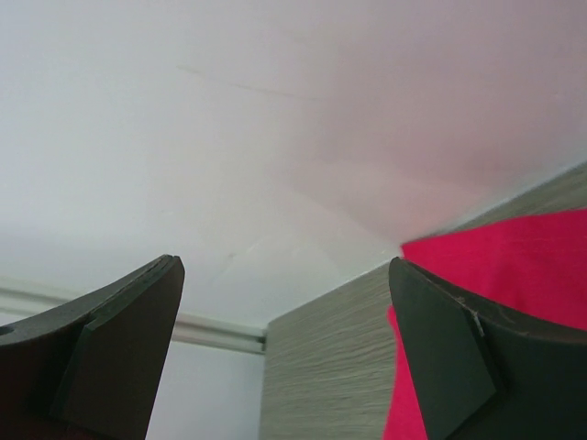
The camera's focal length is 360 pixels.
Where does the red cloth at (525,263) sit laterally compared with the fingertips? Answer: That's 12.6 cm right.
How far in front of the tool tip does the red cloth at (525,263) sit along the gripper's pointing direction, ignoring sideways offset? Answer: It's 2.2 cm.
